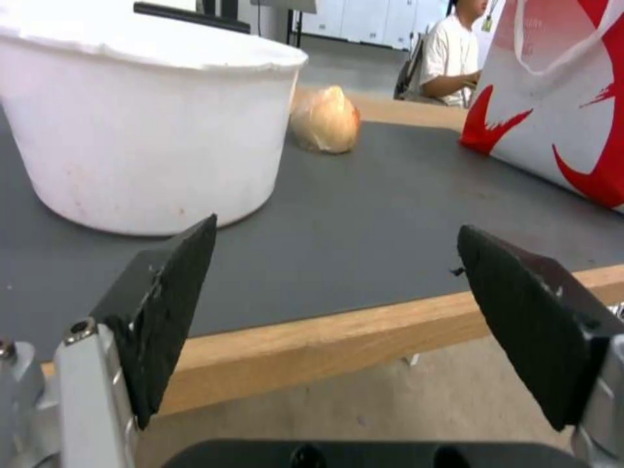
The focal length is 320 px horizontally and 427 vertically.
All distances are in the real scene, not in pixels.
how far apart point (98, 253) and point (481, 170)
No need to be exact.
about 480 mm
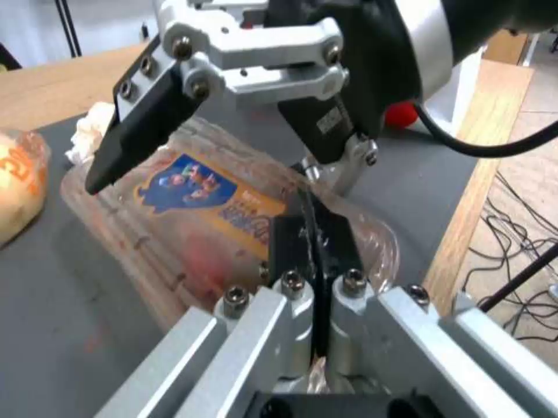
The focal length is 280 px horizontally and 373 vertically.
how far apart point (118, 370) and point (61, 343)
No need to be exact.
about 37 mm
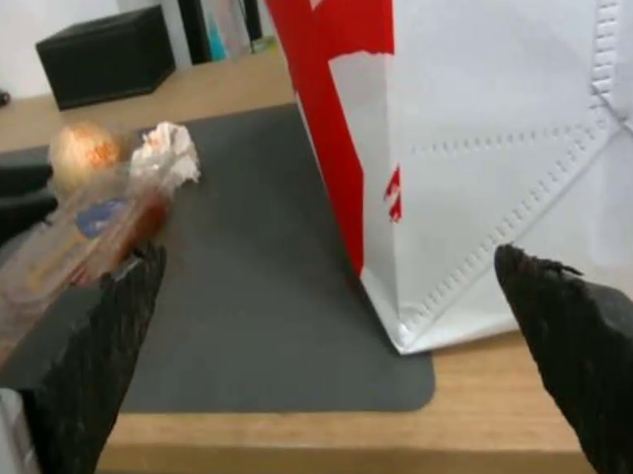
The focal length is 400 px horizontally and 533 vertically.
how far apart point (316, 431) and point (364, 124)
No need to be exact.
about 128 mm
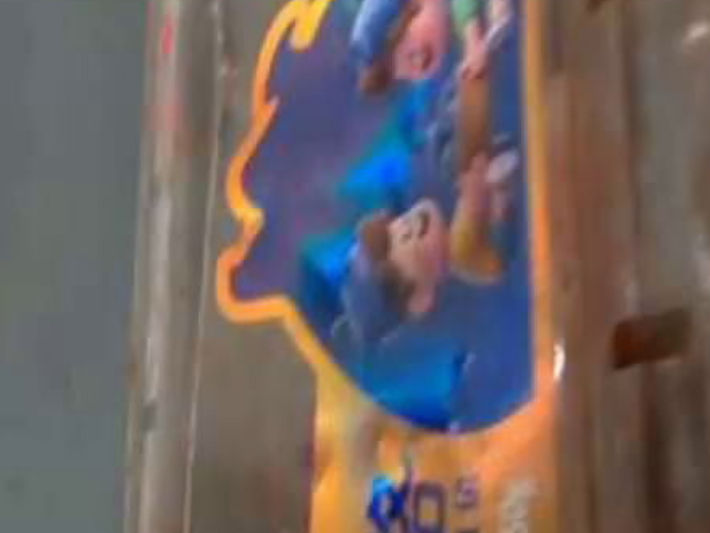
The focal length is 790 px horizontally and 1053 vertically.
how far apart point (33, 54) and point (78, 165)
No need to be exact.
about 45 mm
